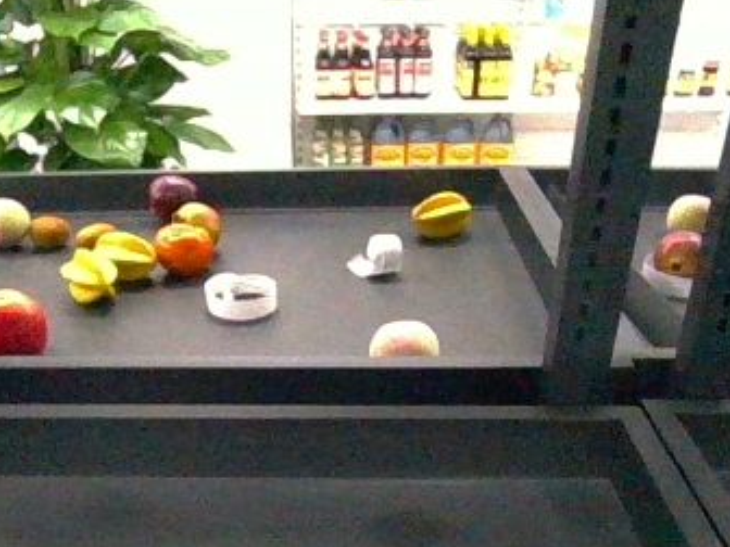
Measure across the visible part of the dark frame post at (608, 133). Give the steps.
True size ≈ 6.8 cm
Opposite edges: (577, 128), (654, 142)
Size in pixels = √((654 − 577)² + (142 − 128)²) = 78 px
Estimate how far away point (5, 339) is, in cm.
112.6
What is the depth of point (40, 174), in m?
1.781
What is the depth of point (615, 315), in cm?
84.7
